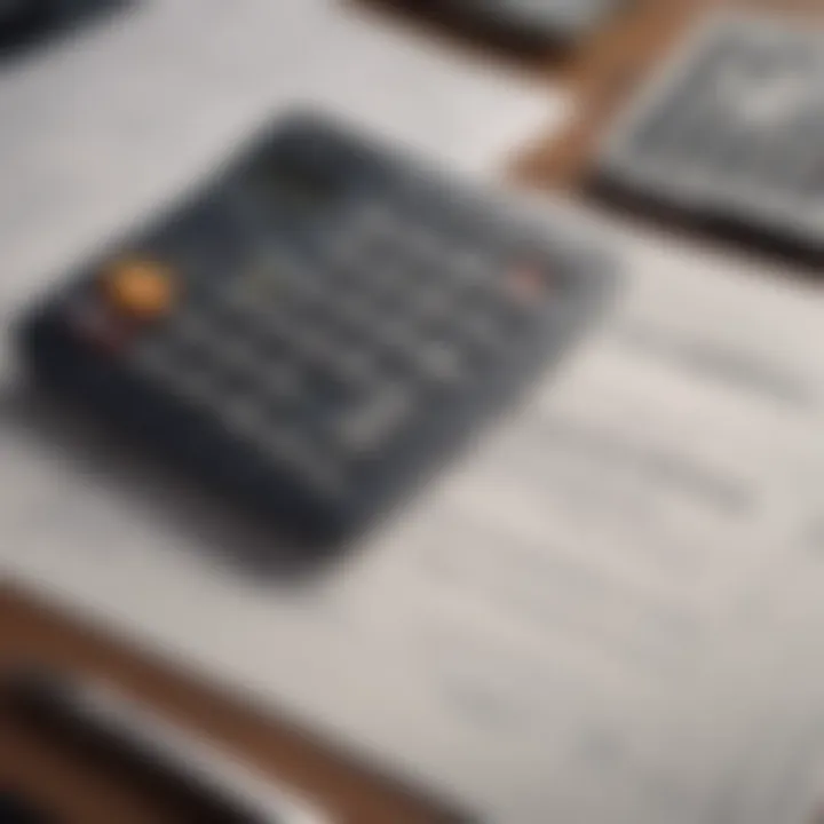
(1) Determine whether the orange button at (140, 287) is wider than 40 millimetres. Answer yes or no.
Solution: No.
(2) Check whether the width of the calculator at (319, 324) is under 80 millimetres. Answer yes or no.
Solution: No.
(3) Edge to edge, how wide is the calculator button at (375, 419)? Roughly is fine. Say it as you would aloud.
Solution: Eleven millimetres.
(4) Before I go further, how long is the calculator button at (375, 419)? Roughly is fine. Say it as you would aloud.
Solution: Twenty millimetres.
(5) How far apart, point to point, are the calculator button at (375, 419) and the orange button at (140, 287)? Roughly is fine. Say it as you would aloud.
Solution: Seventy-three millimetres.
